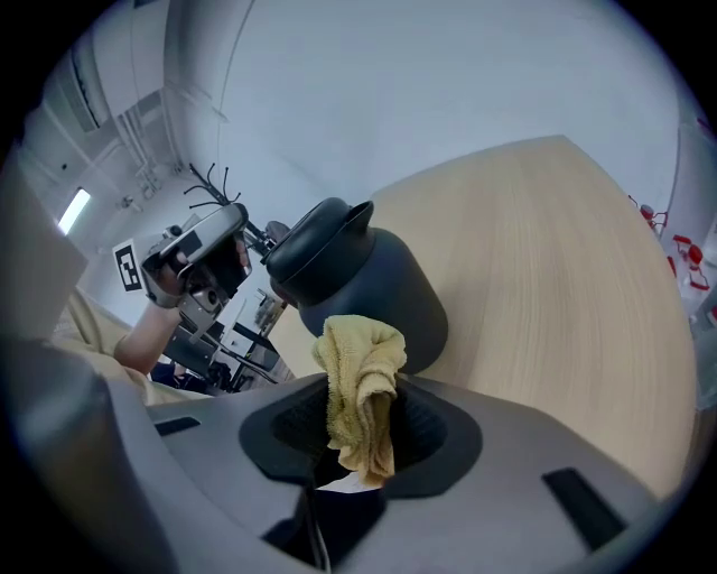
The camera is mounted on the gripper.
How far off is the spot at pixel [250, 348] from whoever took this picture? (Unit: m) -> 3.07
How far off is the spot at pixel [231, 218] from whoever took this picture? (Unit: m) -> 0.14
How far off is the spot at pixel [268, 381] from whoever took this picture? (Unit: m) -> 2.03
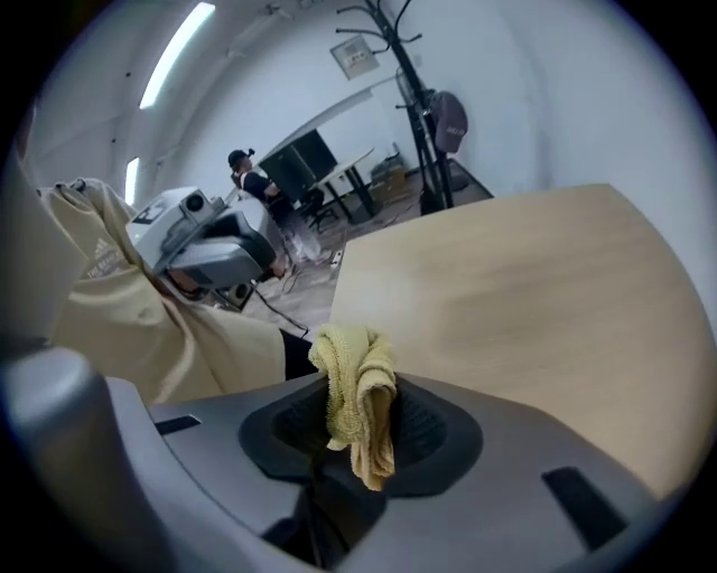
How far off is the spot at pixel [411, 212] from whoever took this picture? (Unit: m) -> 2.08
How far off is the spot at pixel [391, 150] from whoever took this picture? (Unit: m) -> 2.53
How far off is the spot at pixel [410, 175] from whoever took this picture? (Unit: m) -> 2.77
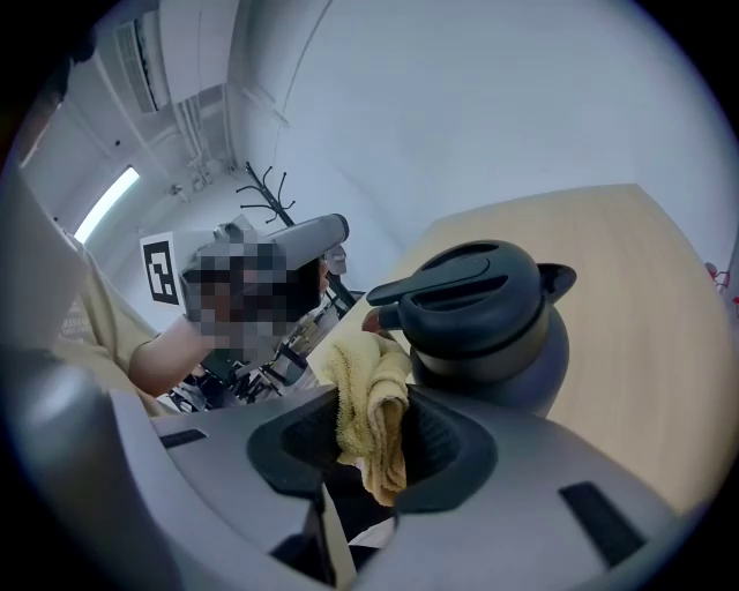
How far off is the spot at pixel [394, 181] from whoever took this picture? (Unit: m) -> 1.09
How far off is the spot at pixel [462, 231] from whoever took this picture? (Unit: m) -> 0.68
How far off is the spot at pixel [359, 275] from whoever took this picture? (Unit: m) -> 2.63
